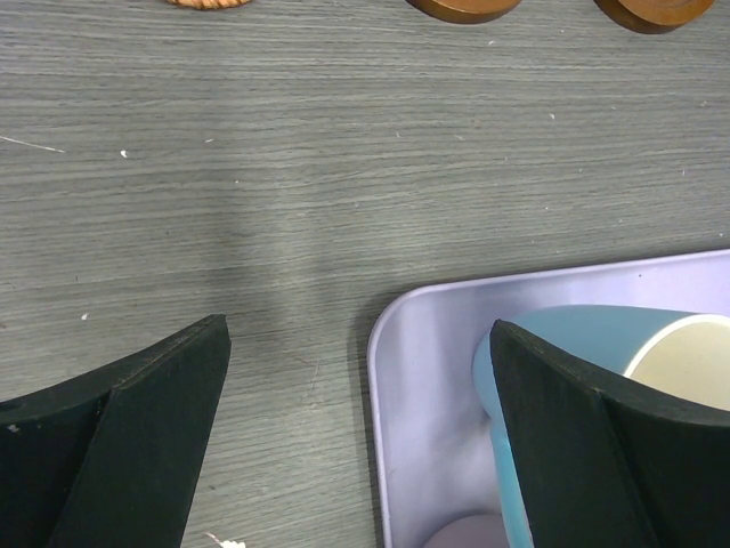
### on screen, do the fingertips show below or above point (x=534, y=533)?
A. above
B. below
A

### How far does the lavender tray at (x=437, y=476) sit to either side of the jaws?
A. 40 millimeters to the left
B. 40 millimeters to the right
B

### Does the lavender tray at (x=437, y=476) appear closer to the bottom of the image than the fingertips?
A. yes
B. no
A

